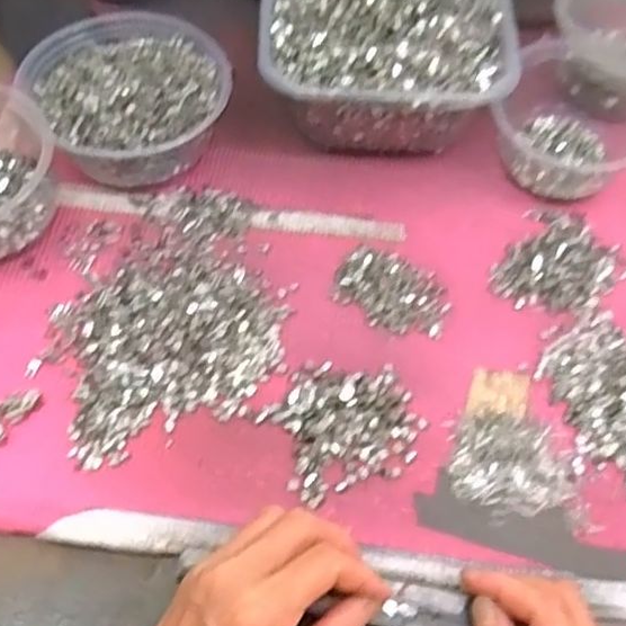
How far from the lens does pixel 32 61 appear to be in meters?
0.504

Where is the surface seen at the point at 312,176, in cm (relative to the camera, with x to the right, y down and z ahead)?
(0.0, -10.0, 53.4)

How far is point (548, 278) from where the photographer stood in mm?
472

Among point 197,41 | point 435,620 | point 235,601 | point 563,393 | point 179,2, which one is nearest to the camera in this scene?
point 235,601

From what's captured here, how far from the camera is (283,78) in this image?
47.8 cm

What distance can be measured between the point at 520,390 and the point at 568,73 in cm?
27.3

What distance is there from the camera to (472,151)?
1.771 feet

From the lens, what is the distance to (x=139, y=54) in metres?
0.503

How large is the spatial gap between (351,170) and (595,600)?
0.329 metres

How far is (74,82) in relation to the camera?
496 millimetres

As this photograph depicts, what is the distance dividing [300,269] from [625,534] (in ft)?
0.835

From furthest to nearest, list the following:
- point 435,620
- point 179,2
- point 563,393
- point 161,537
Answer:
point 179,2
point 563,393
point 161,537
point 435,620

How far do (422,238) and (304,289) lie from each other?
0.095 meters

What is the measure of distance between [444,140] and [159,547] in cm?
33.5

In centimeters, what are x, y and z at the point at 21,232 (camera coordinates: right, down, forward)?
(-18.4, -5.1, 47.4)

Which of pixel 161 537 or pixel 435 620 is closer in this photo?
pixel 435 620

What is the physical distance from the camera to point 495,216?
51.0cm

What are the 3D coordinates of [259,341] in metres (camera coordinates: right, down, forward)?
(-0.033, 0.018, 0.450)

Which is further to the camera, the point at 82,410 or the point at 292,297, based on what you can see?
the point at 292,297

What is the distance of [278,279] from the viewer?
477mm

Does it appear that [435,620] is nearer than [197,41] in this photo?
Yes

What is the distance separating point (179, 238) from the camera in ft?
1.618

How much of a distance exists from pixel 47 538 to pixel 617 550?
0.307 metres
